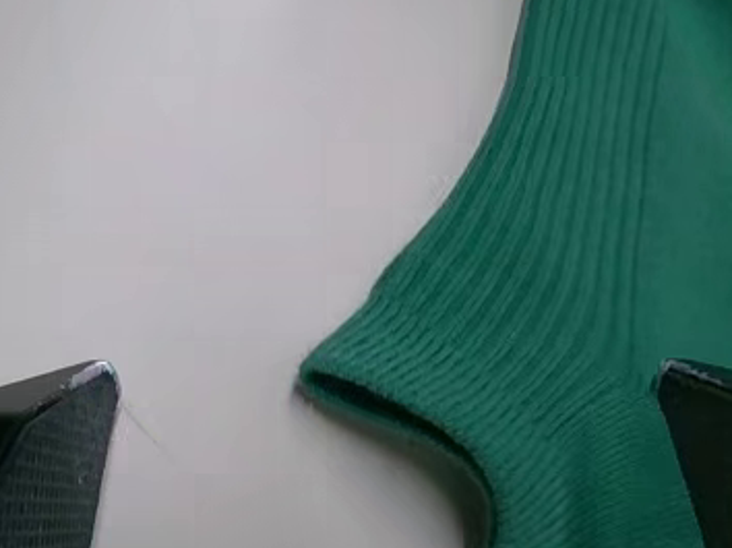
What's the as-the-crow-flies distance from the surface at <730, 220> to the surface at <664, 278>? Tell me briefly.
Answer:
The 3D distance between the surface at <730, 220> and the surface at <664, 278> comes to 2.4 centimetres.
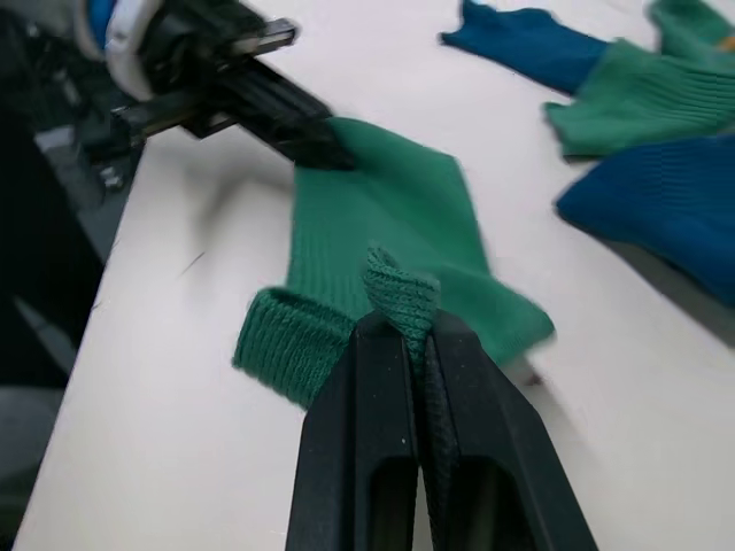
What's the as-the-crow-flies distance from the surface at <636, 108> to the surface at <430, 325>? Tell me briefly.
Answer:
The 3D distance between the surface at <636, 108> and the surface at <430, 325> comes to 23.4 centimetres.
